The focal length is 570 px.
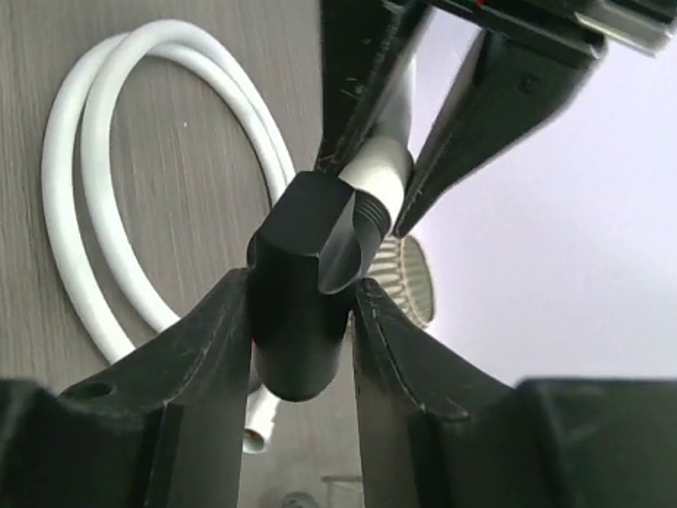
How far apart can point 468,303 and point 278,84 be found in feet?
1.272

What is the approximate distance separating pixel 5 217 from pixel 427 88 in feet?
2.041

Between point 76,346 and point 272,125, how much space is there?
246 millimetres

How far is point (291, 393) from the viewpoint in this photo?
5.77 inches

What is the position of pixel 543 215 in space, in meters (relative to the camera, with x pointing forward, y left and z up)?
(0.708, -0.249, 0.047)

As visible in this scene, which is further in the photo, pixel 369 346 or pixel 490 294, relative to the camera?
pixel 490 294

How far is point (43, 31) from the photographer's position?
0.284 meters

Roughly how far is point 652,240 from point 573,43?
610 mm

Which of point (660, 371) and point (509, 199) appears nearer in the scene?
point (660, 371)

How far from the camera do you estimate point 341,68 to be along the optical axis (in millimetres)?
152

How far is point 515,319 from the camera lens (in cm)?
72.2

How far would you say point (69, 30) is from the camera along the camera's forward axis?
0.986 feet

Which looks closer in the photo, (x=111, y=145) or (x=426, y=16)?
(x=426, y=16)

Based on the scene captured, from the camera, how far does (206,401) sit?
0.078 meters

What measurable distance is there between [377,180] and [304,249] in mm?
60

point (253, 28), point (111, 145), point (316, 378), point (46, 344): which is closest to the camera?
point (316, 378)

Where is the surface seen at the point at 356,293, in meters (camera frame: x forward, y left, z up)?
(0.127, -0.004, -0.009)

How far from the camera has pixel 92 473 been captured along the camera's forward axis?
0.048m

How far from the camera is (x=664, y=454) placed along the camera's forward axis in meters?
0.032

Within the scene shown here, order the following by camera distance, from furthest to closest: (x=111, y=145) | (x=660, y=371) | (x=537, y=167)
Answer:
1. (x=537, y=167)
2. (x=660, y=371)
3. (x=111, y=145)

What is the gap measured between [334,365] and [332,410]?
356mm

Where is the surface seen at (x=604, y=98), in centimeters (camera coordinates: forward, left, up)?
(67.9, -31.4, 18.4)

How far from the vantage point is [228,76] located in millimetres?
412
